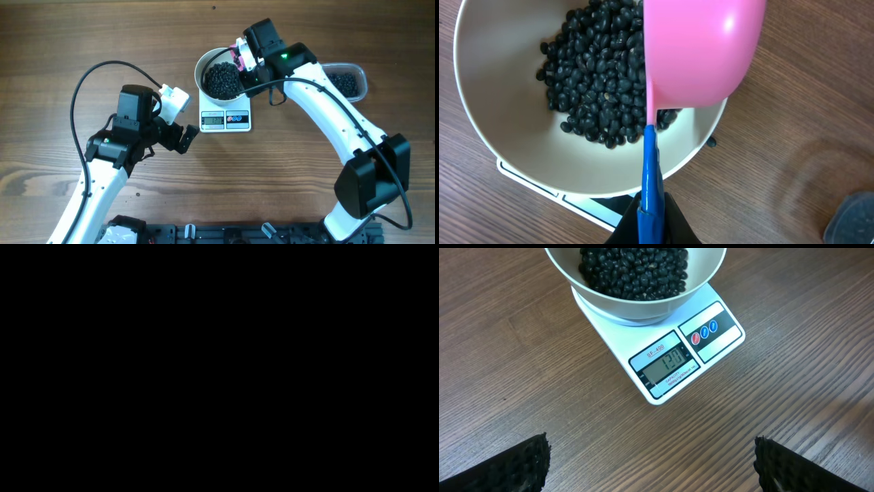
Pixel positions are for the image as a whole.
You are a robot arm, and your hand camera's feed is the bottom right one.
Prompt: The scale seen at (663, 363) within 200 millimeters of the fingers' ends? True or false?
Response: True.

